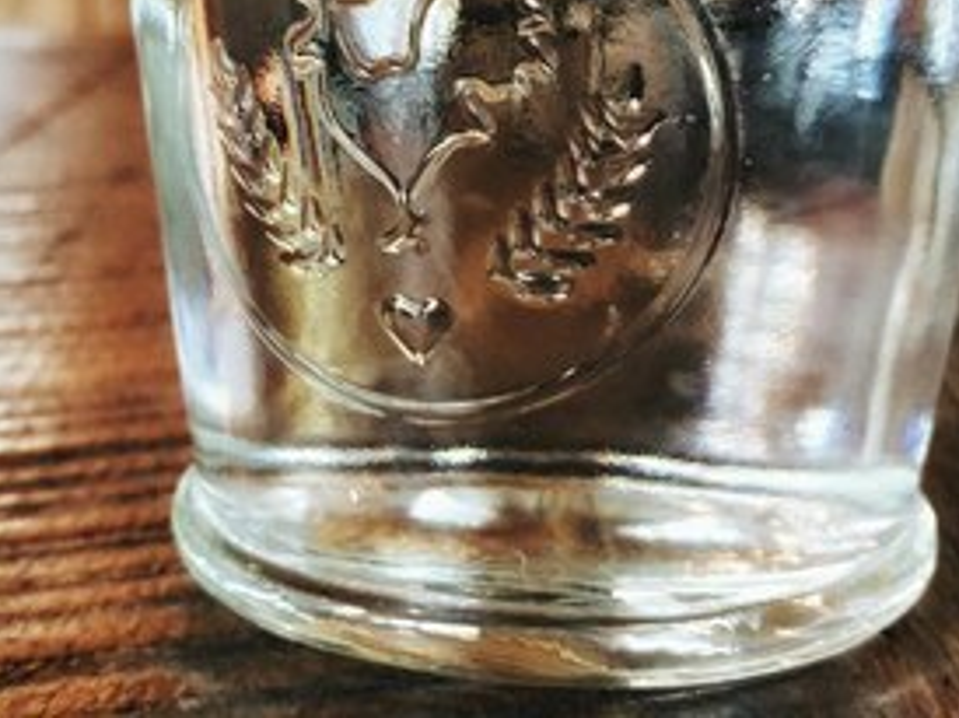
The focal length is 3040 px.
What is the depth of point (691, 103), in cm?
22.1
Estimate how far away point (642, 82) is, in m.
0.221
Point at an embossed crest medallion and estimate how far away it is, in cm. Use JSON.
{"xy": [446, 117], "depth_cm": 22.2}
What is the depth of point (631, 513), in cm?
22.6
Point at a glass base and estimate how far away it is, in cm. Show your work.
Location: (554, 572)
Endpoints: (176, 544), (925, 586)
Apparent size = √((925 − 176)² + (586 − 544)²) = 750 px
Physical size ≈ 5.5 cm
Distance from the camera = focal length × physical size ÷ apparent size = 3040 × 5.5 ÷ 750 = 22.3 cm
